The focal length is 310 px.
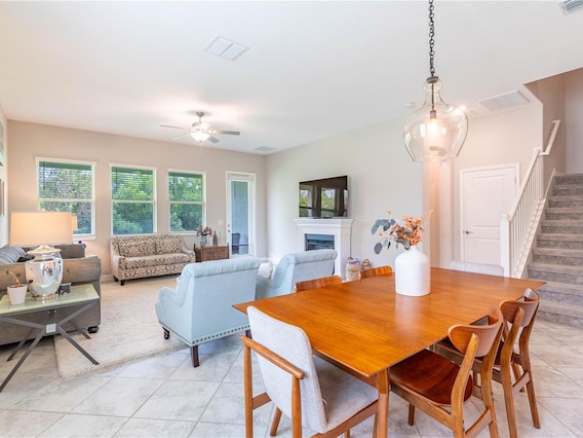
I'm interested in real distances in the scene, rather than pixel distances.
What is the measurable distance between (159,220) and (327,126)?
3.92 metres

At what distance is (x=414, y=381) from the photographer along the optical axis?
1.49 meters

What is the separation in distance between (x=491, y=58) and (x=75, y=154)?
6.46 metres

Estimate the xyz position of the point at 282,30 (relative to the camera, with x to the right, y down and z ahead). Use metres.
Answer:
(-0.07, -1.61, 2.67)

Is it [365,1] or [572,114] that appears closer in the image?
[365,1]

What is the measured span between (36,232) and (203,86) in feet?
7.73

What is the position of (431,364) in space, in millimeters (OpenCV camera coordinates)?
(741, 768, 1649)

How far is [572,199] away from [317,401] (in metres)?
5.38

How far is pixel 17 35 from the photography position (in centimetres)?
274

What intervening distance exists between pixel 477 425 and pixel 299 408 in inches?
32.6

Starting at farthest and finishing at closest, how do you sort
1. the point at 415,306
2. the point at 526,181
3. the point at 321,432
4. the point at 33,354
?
the point at 526,181
the point at 33,354
the point at 415,306
the point at 321,432

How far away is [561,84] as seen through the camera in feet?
17.8

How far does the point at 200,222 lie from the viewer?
23.5ft

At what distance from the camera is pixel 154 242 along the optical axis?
6.25 meters

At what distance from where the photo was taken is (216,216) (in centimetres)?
736

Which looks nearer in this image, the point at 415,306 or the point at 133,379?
the point at 415,306

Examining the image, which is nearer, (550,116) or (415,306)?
(415,306)

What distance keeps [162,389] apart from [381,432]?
5.62 feet

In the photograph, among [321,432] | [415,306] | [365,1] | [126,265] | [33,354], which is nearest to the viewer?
[321,432]

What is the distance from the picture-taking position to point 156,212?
6543 mm

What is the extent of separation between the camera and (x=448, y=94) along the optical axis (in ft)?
13.4

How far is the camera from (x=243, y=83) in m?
3.75

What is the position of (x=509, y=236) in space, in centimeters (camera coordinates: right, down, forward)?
(269, 22, 385)
